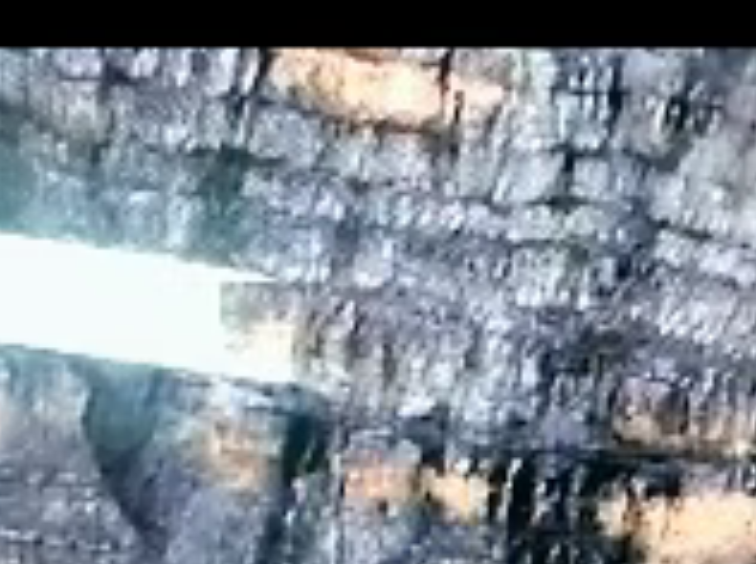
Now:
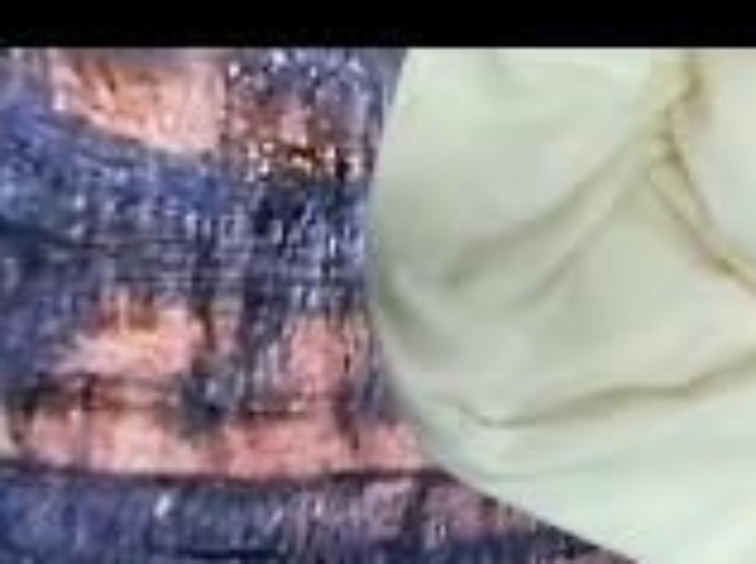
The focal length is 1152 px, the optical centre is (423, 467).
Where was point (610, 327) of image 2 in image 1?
out of view
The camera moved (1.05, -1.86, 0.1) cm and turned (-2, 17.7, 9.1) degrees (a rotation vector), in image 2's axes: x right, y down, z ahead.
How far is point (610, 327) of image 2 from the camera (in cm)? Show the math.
In image 1: out of view, so can't triangulate
Estimated depth: about 34.5 cm
